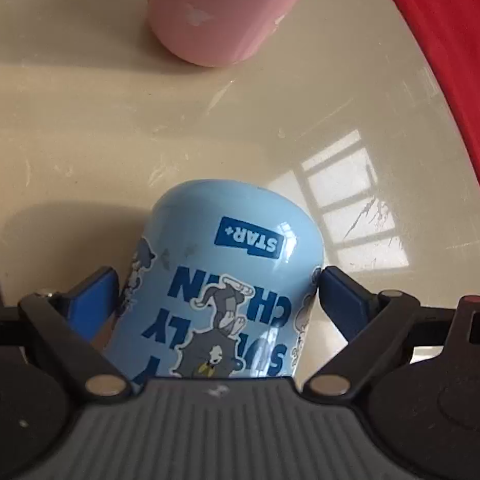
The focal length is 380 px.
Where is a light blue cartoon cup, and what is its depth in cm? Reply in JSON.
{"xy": [216, 295], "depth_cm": 11.0}
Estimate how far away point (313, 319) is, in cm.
21.8
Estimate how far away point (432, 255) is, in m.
0.27
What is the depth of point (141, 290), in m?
0.12
